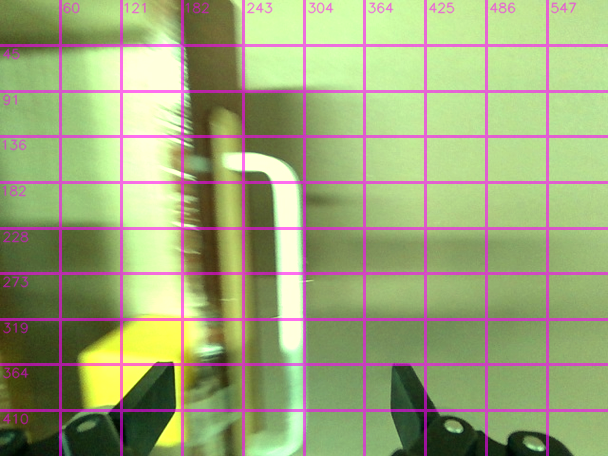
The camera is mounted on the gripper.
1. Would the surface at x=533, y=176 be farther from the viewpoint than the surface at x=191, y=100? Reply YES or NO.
YES
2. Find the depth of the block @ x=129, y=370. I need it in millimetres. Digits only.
177
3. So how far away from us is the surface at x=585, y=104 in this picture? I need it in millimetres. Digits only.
274
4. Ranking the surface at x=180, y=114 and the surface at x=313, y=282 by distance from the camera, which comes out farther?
surface at x=313, y=282
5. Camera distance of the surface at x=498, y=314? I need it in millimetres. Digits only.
318
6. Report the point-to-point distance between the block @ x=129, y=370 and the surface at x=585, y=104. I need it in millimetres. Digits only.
350
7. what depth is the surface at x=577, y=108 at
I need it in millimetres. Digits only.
275
